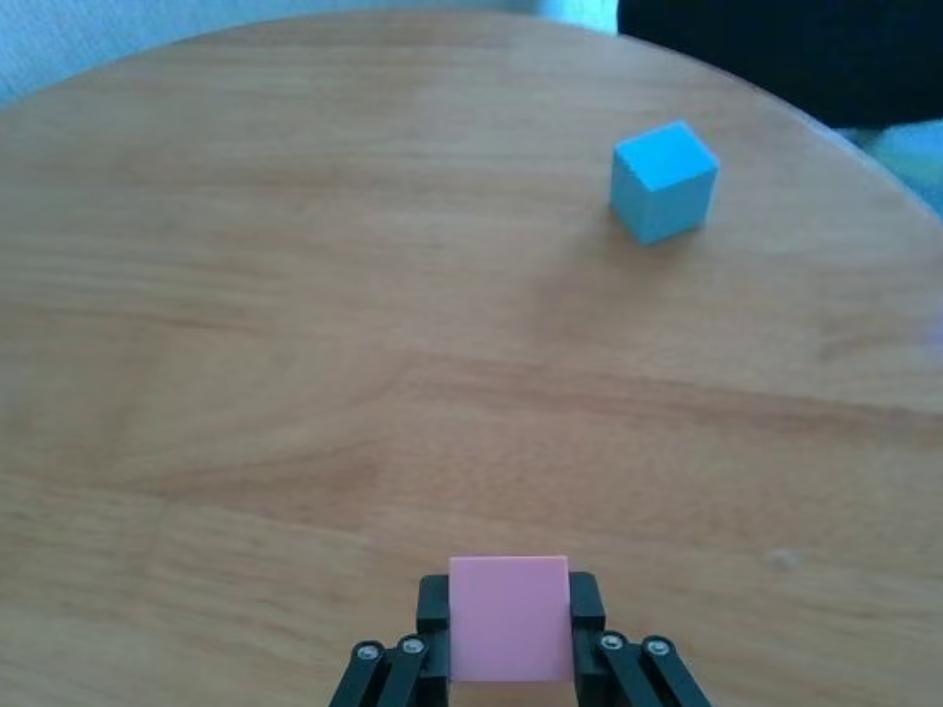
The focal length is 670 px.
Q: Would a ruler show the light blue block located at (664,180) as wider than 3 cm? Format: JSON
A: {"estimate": true}
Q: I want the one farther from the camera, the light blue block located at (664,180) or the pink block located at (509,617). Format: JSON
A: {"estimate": "light blue block"}
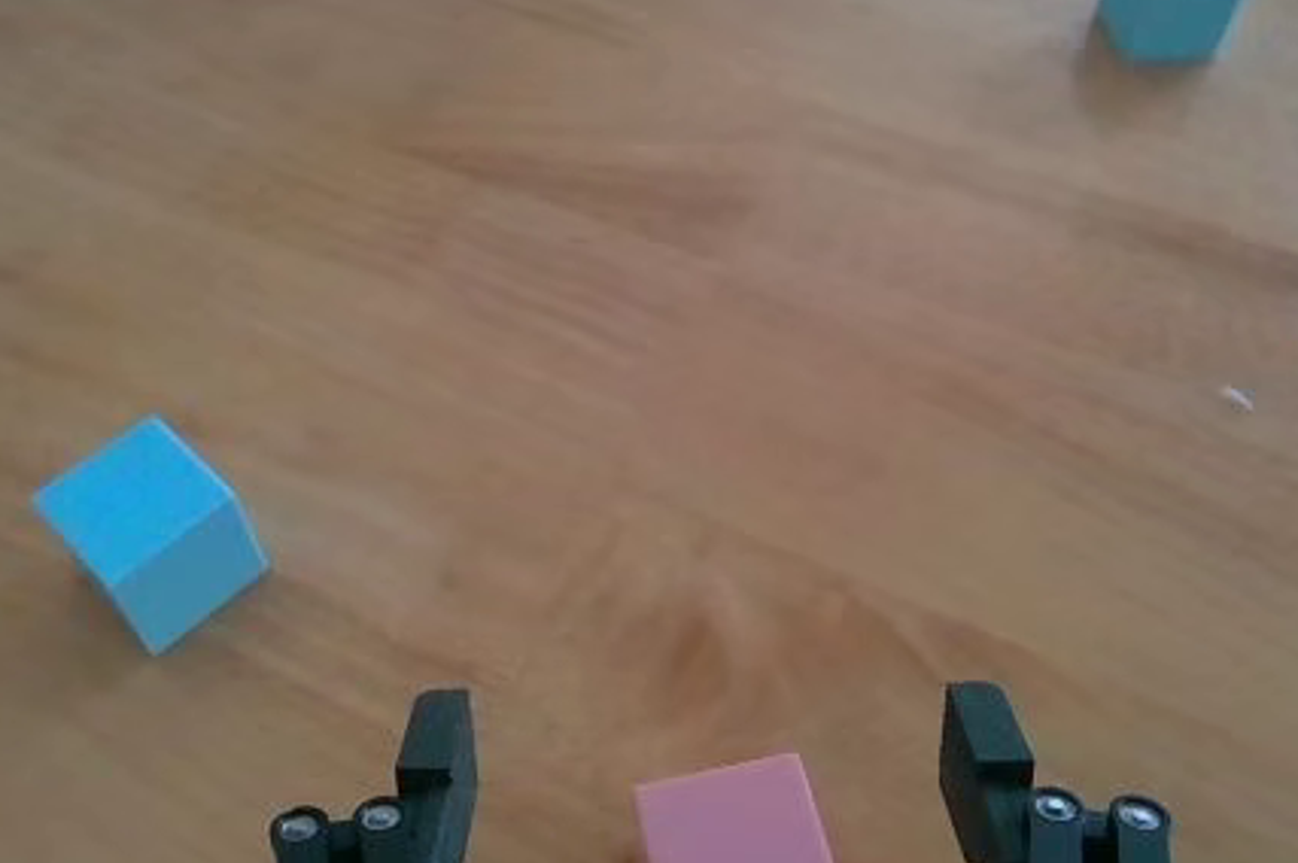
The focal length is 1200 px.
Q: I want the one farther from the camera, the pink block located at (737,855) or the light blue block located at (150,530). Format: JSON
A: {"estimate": "light blue block"}
